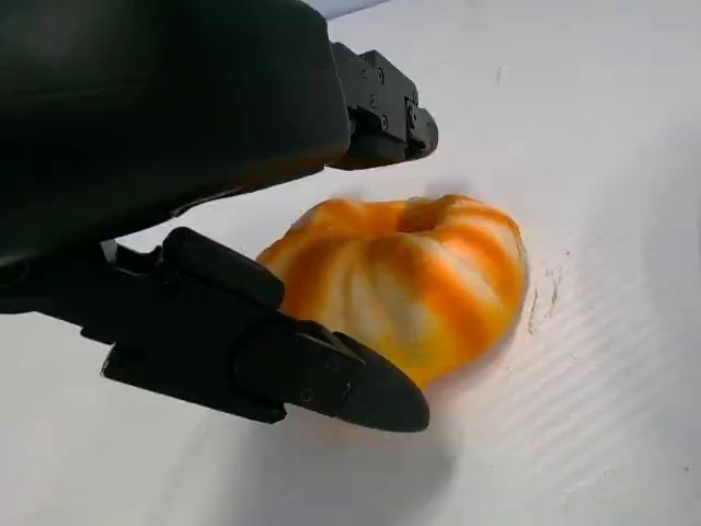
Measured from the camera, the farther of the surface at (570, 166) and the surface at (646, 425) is the surface at (570, 166).
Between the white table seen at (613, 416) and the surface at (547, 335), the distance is 1.3 in.
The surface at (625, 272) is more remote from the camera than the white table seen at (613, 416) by 1.1 in.
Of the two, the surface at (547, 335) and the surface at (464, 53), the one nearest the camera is the surface at (547, 335).
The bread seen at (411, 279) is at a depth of 5.2 in.
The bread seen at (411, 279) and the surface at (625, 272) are 3.4 in apart.
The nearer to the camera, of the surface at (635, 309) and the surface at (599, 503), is the surface at (599, 503).
